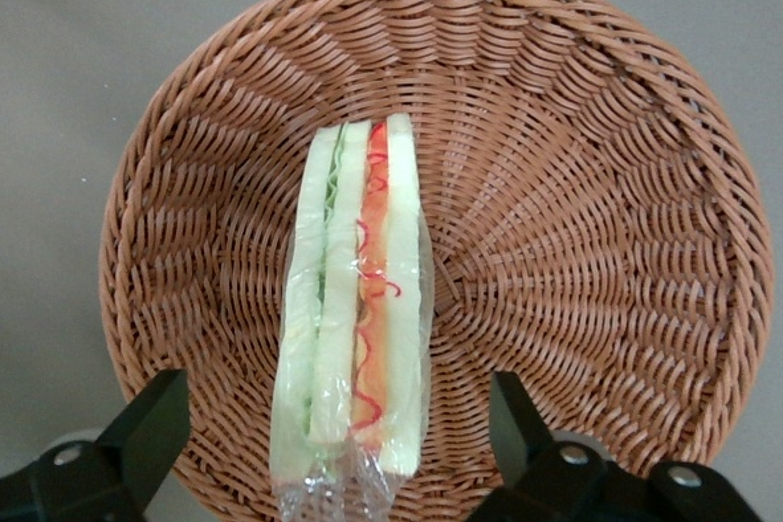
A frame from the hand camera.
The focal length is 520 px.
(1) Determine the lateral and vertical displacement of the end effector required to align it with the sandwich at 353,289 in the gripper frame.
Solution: right 0.2cm, up 2.2cm
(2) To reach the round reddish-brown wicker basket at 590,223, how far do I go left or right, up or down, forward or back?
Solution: right 11.6cm, up 3.3cm, forward 9.5cm
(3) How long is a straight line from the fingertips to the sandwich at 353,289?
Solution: 3.4cm
